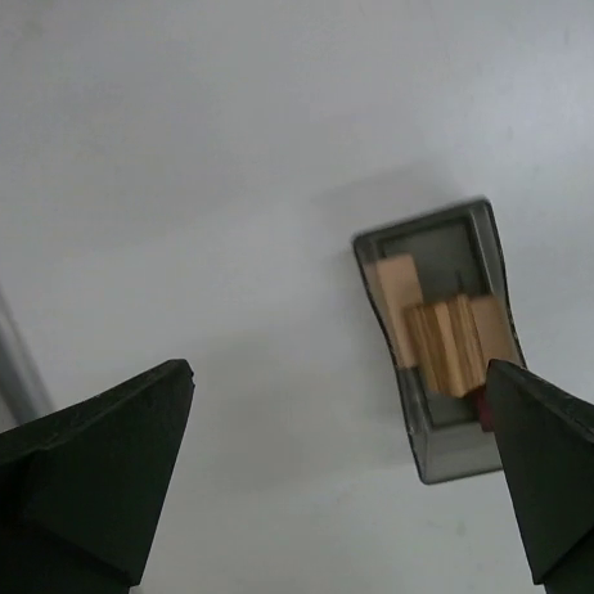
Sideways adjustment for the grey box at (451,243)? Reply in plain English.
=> I need to move sideways to line up with the grey box at (451,243), and the move is 7.4 centimetres to the right.
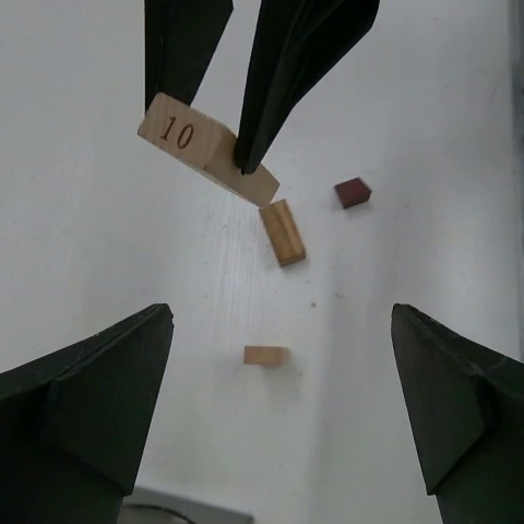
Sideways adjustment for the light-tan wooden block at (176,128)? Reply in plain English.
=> I need to move sideways to line up with the light-tan wooden block at (176,128), and the move is 2.8 centimetres to the left.
